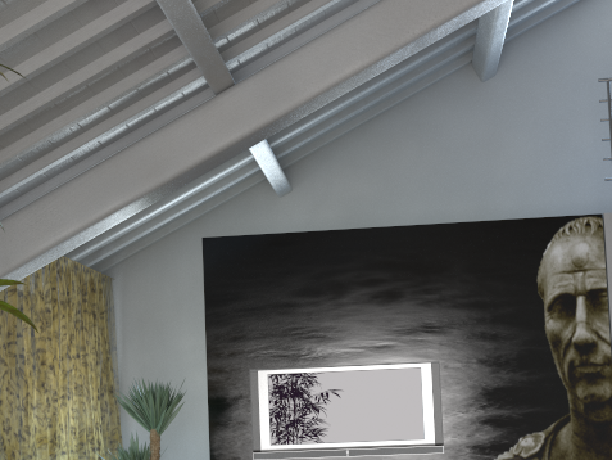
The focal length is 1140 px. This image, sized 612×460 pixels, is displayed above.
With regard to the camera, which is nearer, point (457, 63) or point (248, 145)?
point (248, 145)

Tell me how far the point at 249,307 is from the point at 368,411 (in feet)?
3.72

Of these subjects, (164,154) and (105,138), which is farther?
(105,138)

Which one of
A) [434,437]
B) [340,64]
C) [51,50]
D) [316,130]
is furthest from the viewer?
[316,130]

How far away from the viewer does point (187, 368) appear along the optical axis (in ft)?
32.2

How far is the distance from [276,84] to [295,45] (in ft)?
2.46

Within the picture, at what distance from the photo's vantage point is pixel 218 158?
6822mm

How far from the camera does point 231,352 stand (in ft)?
26.6

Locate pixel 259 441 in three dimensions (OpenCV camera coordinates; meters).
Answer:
(-0.33, 1.49, 7.93)

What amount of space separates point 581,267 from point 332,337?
1795mm

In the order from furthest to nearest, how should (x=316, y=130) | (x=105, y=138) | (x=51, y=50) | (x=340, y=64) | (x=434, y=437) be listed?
(x=316, y=130) > (x=434, y=437) > (x=105, y=138) > (x=340, y=64) > (x=51, y=50)

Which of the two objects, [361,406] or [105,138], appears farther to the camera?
[361,406]

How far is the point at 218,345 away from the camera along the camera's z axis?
26.7 ft

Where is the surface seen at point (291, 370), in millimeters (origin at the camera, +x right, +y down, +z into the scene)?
(-100, 993, 7993)

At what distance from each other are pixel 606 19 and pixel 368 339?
3.82m

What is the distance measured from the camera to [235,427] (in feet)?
26.3

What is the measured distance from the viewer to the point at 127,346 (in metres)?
9.89

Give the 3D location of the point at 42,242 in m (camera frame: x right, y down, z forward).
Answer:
(-1.56, 0.07, 6.70)

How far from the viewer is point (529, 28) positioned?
995 centimetres

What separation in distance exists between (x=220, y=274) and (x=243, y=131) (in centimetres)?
177

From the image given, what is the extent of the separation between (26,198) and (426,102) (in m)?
3.95

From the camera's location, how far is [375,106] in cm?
989

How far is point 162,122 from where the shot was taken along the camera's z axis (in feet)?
24.3
